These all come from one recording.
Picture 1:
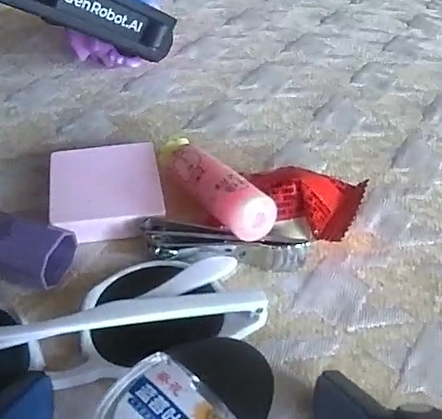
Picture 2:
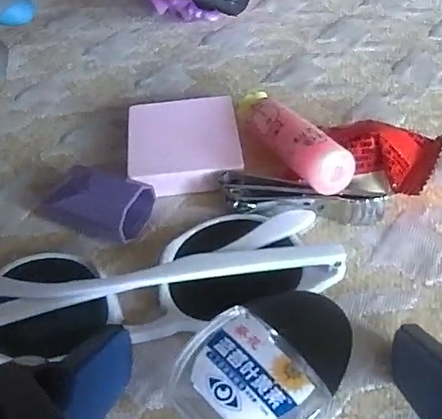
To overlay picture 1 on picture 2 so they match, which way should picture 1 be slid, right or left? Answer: right
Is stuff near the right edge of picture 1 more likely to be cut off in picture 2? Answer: yes
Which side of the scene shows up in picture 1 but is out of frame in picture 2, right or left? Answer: right
